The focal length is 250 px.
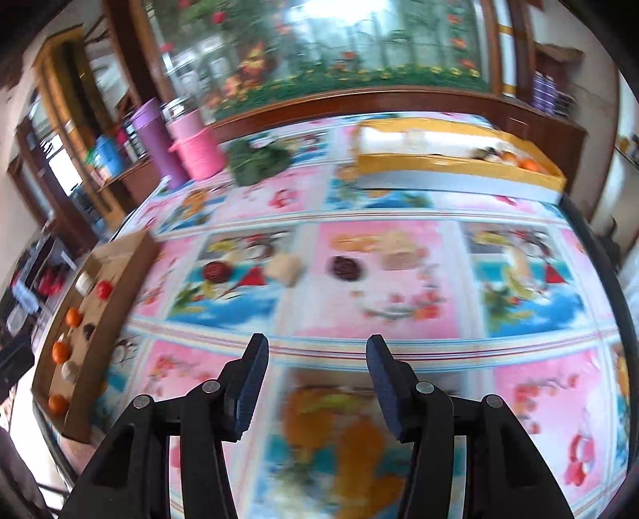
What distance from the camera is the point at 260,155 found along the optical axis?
0.36 meters

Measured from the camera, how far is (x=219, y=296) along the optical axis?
0.740ft

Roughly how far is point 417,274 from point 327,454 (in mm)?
153

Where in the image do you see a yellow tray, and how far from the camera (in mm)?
(459, 166), 216 mm

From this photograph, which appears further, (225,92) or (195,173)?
(225,92)

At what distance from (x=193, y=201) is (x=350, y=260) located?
327mm

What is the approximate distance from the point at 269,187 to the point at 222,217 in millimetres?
83

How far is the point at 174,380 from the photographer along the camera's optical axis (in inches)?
6.82

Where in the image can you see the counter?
(531,280)

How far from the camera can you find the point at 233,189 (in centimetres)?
37.3

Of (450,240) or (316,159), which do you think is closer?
(450,240)

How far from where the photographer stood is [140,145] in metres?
1.30

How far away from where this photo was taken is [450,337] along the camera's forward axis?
151 millimetres

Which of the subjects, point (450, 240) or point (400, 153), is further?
point (400, 153)

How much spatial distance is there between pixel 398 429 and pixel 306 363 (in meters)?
0.11

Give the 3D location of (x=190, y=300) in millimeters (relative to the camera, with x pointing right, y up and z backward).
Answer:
(-131, -26, -231)

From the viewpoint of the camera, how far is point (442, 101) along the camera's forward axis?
85.1 centimetres

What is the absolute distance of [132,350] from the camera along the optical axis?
20.3 centimetres

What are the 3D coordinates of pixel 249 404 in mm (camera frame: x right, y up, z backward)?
(-24, -46, -77)
